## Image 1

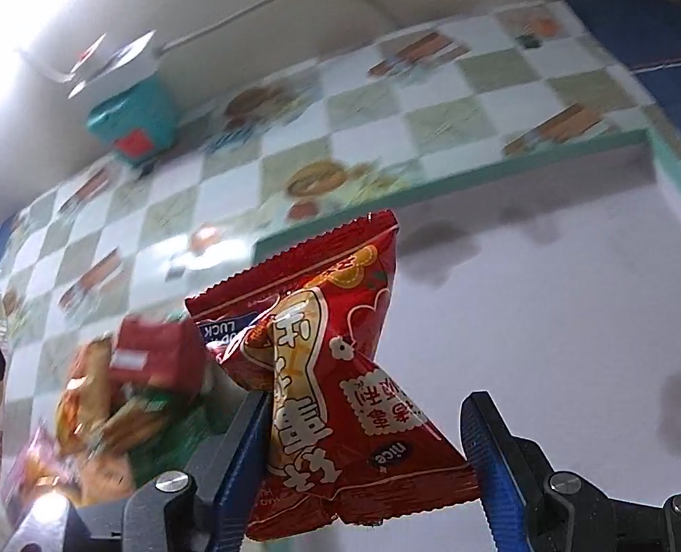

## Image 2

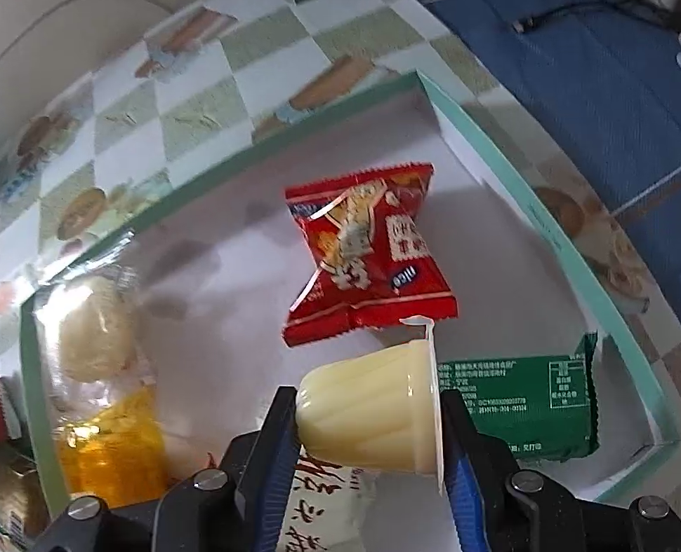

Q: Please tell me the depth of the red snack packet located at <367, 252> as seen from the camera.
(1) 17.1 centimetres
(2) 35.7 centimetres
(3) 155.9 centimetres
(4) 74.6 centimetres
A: 1
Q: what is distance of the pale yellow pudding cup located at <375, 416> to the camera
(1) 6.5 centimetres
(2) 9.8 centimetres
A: 2
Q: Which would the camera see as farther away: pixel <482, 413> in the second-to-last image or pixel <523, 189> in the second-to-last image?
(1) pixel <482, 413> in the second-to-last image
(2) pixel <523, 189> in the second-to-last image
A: 2
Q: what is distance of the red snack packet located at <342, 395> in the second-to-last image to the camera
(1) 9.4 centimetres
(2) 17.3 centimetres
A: 1
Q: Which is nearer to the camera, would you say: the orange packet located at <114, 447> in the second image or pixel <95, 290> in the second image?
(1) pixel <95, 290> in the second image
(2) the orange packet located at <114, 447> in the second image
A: 2
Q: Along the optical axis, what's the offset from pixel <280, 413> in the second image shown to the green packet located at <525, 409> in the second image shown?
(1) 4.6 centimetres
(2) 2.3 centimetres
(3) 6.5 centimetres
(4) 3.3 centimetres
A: 1
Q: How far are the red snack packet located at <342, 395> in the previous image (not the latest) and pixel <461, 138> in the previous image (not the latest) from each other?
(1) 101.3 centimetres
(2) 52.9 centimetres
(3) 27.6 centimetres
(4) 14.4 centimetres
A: 3
